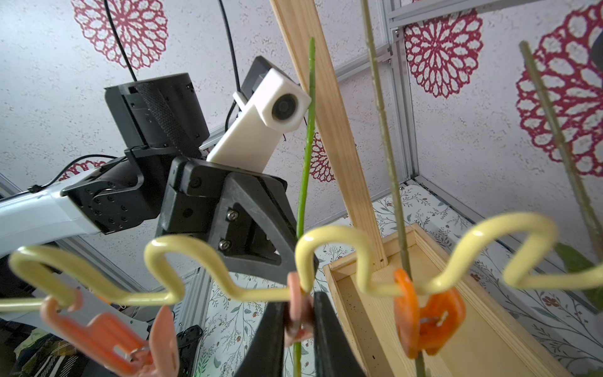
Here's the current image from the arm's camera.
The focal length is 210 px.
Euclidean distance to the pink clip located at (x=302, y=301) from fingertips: 0.019 metres
